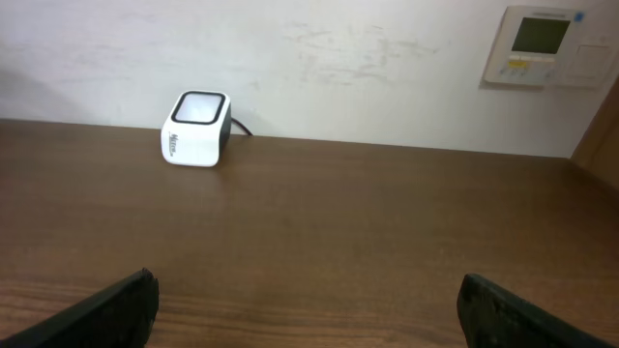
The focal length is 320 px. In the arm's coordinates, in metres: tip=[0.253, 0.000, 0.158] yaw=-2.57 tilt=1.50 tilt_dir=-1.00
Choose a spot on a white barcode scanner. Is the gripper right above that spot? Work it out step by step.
White barcode scanner: at (198, 122)
Going straight down, the gripper lands: below the picture
Error right in the picture ≈ -0.166 m
Error up in the picture ≈ 0.400 m
Picture right, in the arm's axes = (cos(yaw), sin(yaw)) = (cos(-2.57), sin(-2.57)) = (-0.841, -0.541)
Picture up, in the arm's axes = (-sin(yaw), cos(yaw)) = (0.541, -0.841)
Move = error right × picture right + error up × picture up = -0.166 × (-0.841, -0.541) + 0.400 × (0.541, -0.841) = (0.356, -0.247) m
Target = tip + move = (0.253, 0.000) + (0.356, -0.247) = (0.609, -0.247) m
Length of the move = √(0.356² + (-0.247)²) = 0.433 m
Lined up (within 0.02 m)? 0.433 ≥ 0.02, so no
